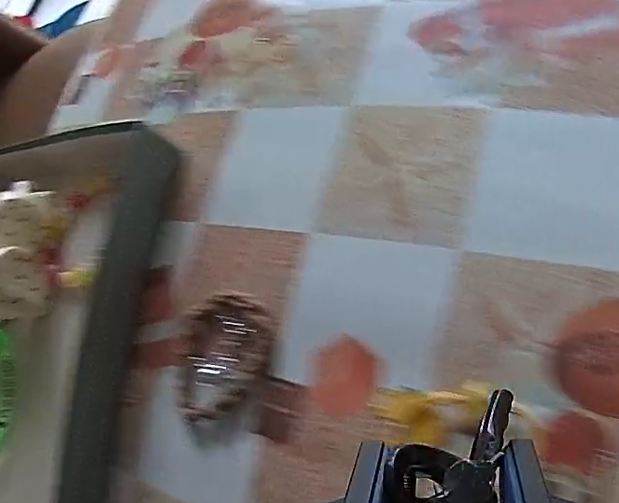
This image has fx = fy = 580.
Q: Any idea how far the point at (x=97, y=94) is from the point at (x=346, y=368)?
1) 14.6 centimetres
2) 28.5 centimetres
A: 2
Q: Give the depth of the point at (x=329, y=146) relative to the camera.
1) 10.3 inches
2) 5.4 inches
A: 1
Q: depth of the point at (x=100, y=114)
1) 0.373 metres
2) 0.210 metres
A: 1
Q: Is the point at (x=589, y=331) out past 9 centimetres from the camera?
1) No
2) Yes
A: 2
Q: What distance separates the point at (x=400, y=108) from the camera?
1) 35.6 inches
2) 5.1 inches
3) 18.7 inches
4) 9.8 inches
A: 4
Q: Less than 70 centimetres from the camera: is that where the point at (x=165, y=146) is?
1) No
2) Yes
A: 2
